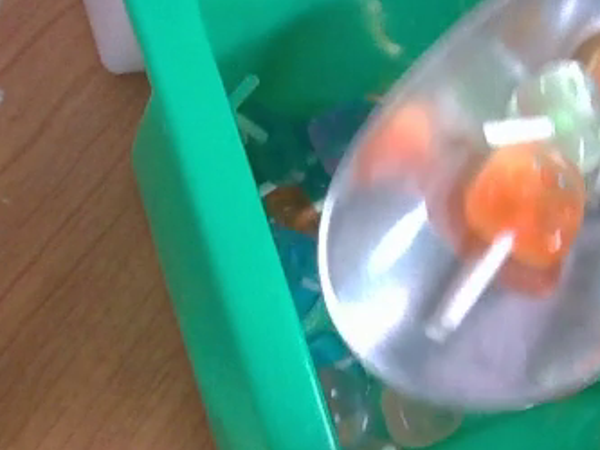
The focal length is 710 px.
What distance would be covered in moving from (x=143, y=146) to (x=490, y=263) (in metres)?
0.082

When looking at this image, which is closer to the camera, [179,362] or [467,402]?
[467,402]

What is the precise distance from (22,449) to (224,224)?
3.51 inches

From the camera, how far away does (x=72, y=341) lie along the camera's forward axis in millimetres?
167

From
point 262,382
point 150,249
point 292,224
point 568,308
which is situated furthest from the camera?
point 150,249

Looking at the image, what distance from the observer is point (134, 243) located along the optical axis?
177mm

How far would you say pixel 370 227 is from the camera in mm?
113

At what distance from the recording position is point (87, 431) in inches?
6.41

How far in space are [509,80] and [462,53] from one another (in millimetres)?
12

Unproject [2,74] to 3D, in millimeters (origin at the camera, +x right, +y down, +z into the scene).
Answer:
(-72, -36, 176)

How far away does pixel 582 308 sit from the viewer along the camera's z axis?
0.405 ft

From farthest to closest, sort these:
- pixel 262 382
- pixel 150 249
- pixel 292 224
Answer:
pixel 150 249 > pixel 292 224 > pixel 262 382

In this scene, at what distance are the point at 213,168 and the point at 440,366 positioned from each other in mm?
49

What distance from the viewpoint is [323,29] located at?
0.141m

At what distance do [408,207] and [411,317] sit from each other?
0.018 meters

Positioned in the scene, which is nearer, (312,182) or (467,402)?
(467,402)

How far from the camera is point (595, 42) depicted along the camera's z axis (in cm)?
12.7

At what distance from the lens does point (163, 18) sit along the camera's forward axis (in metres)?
0.111

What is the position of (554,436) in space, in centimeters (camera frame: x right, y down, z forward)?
(5.9, 4.9, 15.8)

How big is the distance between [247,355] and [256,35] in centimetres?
6.3

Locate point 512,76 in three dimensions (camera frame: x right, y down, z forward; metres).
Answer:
(0.036, -0.025, 0.121)

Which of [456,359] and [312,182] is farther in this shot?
[312,182]

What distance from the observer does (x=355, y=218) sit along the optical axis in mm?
111
